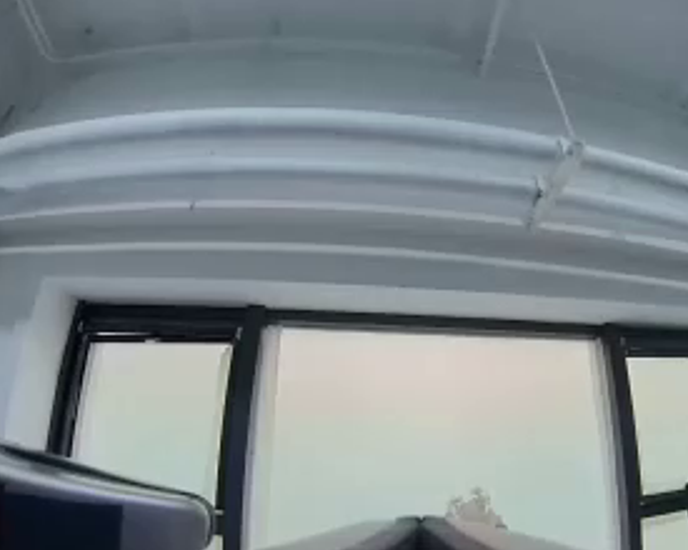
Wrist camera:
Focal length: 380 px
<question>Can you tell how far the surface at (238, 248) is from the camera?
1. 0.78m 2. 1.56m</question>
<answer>2. 1.56m</answer>
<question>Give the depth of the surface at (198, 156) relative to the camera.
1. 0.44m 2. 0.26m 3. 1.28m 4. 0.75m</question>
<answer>3. 1.28m</answer>
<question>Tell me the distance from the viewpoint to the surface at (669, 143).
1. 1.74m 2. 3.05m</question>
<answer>1. 1.74m</answer>
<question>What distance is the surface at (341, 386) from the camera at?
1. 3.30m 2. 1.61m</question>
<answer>2. 1.61m</answer>
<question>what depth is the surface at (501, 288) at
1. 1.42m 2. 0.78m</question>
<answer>1. 1.42m</answer>
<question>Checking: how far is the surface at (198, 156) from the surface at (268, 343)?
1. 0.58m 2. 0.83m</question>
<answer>2. 0.83m</answer>
